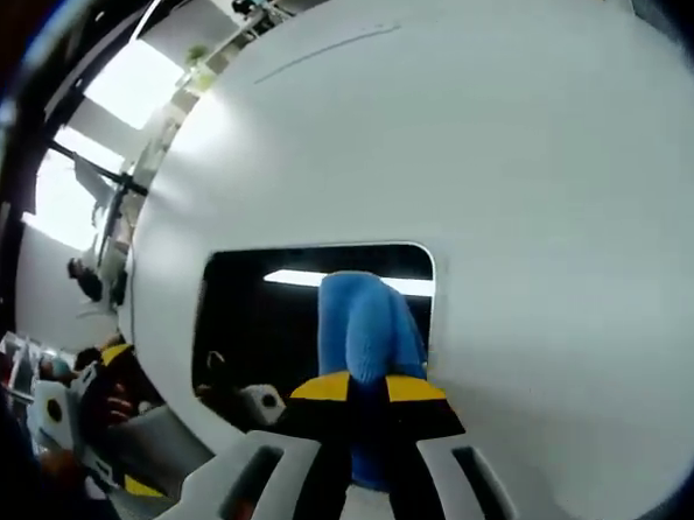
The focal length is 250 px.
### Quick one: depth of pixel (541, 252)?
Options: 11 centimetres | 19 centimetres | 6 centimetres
11 centimetres

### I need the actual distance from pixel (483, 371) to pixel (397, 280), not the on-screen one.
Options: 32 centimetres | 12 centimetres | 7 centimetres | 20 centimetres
7 centimetres

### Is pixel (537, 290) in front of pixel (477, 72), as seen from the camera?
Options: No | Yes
Yes

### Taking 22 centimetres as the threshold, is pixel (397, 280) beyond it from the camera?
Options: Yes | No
No

